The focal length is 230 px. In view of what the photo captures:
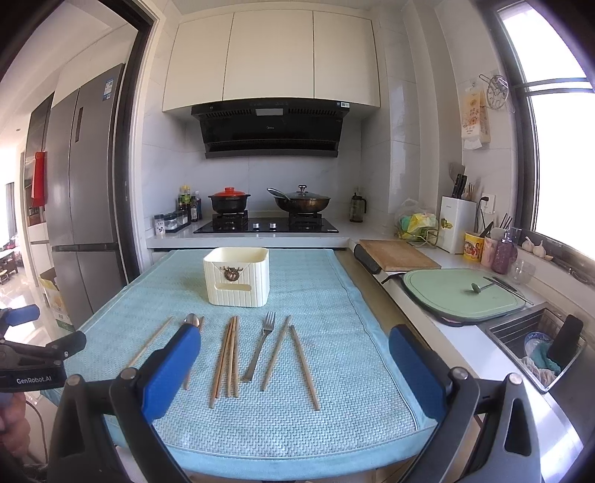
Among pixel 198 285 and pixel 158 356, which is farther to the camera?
pixel 198 285

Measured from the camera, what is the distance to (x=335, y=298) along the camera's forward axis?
62.9 cm

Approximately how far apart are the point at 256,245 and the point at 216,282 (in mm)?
493

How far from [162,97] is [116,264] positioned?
0.987m

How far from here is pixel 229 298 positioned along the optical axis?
0.568 metres

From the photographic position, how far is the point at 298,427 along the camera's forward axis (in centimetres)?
25.6

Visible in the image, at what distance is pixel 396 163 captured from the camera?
101.6cm

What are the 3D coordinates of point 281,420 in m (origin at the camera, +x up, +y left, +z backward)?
(-0.235, 0.018, -0.267)

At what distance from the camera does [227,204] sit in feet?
3.962

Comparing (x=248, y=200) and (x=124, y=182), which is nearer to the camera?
(x=124, y=182)

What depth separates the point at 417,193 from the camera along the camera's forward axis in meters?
1.063

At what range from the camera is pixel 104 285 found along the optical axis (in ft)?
3.303

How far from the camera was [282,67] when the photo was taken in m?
0.926

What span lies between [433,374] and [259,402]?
1.030 ft

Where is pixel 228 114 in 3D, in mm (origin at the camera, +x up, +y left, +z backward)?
(822, 379, -1097)

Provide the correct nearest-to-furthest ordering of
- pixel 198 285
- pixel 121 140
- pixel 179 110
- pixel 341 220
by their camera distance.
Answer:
pixel 198 285
pixel 121 140
pixel 179 110
pixel 341 220

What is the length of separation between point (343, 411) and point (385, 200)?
1.071m

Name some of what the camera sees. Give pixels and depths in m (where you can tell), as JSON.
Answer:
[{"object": "green cutting board", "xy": [465, 294], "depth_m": 0.460}, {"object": "sink", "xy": [539, 346]}, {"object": "light blue mat", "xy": [335, 390], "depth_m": 0.325}, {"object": "cream ribbed utensil holder", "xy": [237, 276], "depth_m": 0.545}, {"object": "metal spoon", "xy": [192, 318]}, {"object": "fork", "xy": [260, 346], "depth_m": 0.430}]
